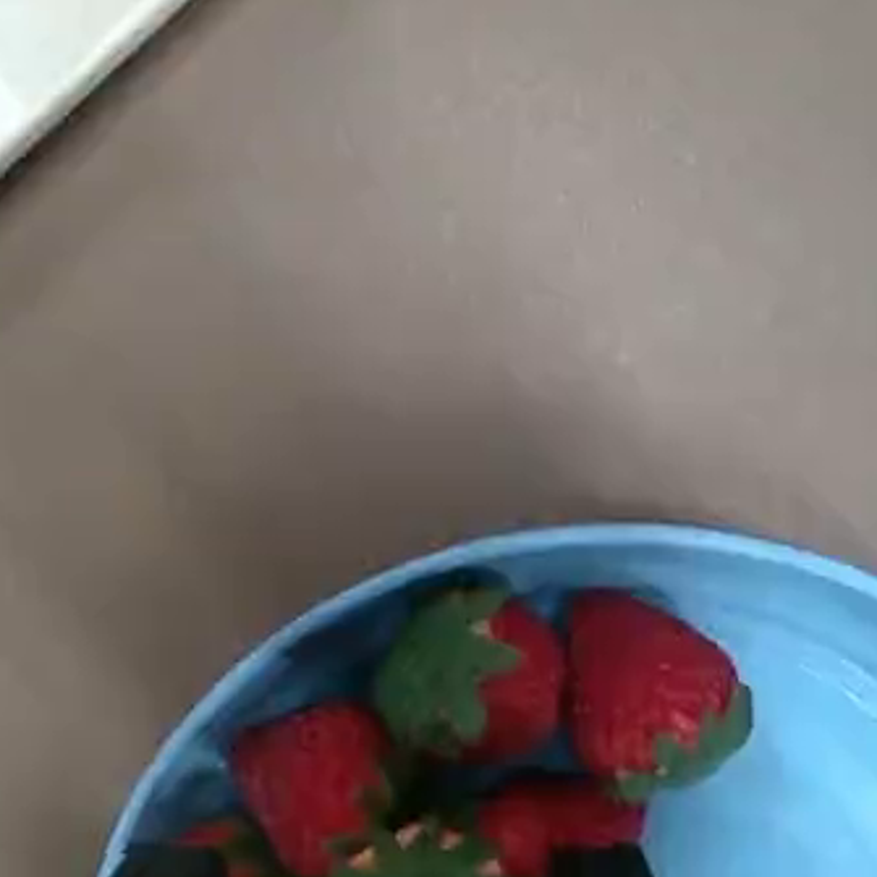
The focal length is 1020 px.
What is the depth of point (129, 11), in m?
0.18
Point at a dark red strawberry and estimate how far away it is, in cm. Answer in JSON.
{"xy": [661, 702], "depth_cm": 16.5}
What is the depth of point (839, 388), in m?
0.18
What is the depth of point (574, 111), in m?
0.18
